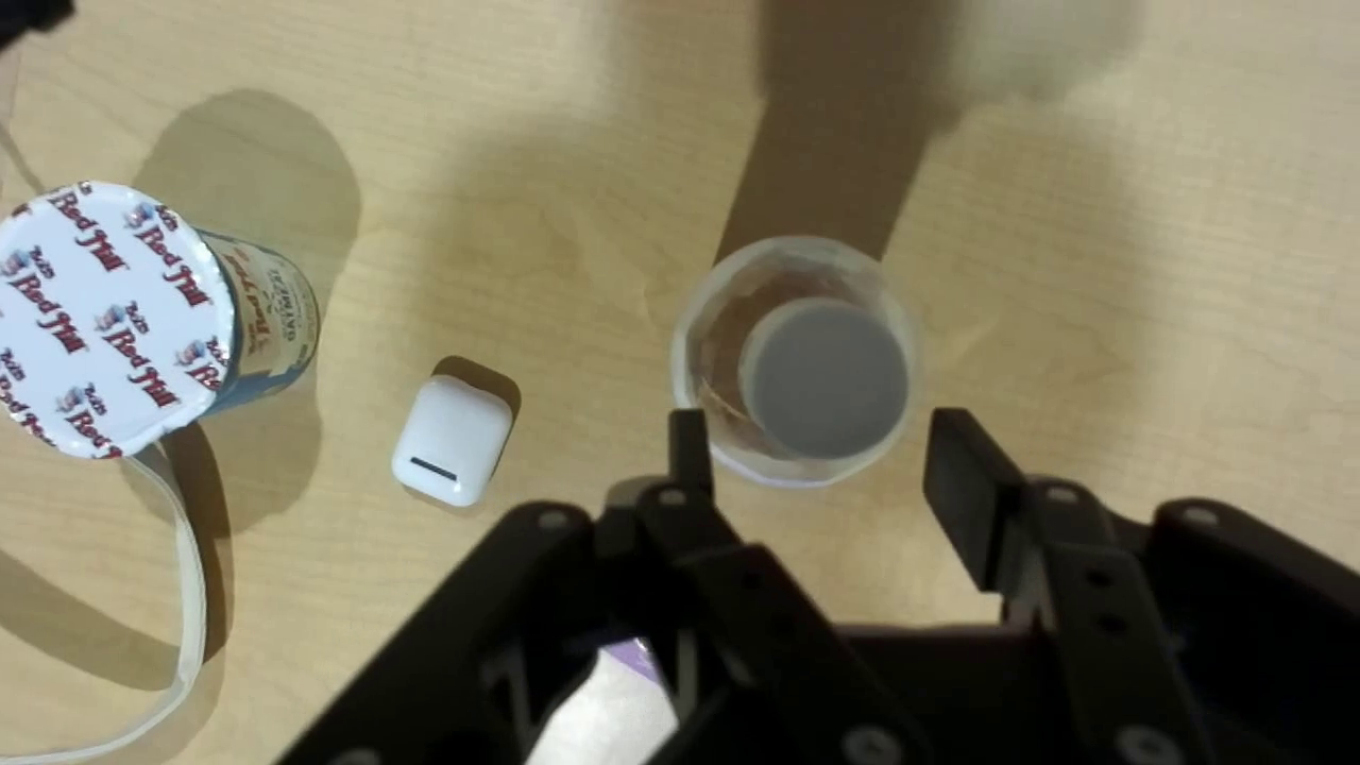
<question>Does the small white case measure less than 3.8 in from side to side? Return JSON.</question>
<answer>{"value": true}</answer>
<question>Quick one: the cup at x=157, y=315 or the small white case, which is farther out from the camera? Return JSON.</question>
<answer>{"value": "small white case"}</answer>
